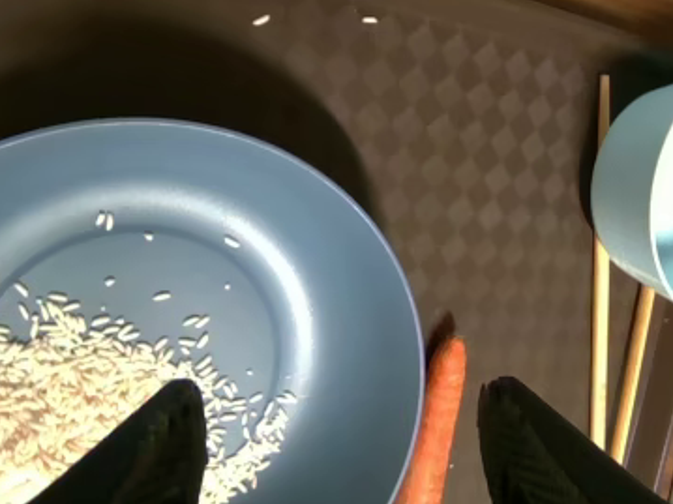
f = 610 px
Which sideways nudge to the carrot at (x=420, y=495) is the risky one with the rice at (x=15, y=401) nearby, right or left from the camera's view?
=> Left
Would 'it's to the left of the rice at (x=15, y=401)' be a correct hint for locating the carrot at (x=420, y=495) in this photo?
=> No
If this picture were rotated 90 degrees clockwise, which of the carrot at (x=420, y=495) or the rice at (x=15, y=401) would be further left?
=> The carrot
